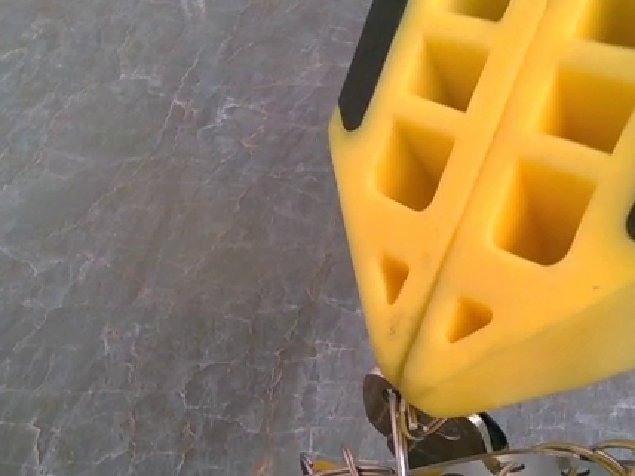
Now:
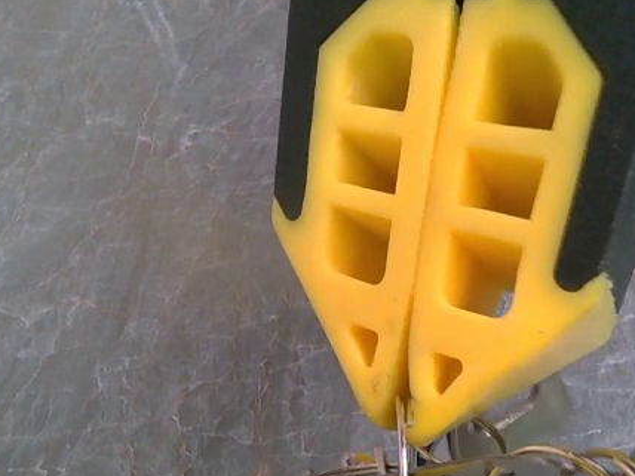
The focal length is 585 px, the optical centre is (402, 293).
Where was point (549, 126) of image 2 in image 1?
moved
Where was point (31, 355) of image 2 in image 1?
[37, 305]
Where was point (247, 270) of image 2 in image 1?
[271, 255]
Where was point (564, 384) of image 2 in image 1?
[576, 421]
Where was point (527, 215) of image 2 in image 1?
moved
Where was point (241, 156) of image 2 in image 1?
[277, 139]
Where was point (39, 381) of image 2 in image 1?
[42, 334]
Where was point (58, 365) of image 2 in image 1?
[64, 321]
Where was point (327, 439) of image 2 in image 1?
[336, 440]
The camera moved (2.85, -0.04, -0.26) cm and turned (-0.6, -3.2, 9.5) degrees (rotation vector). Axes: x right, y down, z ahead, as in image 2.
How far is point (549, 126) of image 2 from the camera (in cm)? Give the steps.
In image 1: it moved, so can't triangulate
Estimated depth ≈ 8.3 cm
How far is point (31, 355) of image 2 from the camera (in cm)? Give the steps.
In image 1: (37, 305)
Lens distortion: small
With the camera's turn undone = (37, 305) rotated by (0.6, 3.2, -9.5) degrees = (87, 354)
Shift in x = 87 - 31 = 56 px
Pixels from centre = 87 - 402 = -315 px
Depth = (focal length · move right - pixels from centre · move ahead) / shift = (585 · 2.85 - (-315) · (-0.26)) / 56 = (1667.25 - 81.9) / 56 = 1585.35 / 56 = 28.3 cm
